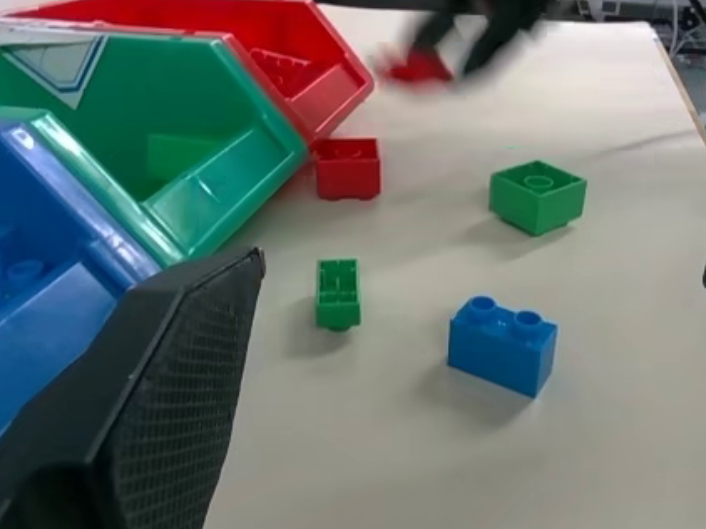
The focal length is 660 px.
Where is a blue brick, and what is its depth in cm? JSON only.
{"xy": [497, 345], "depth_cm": 21.5}
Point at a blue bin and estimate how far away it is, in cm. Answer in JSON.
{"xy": [22, 267], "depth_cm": 18.6}
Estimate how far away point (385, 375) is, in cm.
22.3
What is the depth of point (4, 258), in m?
0.188
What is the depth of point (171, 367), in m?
0.067
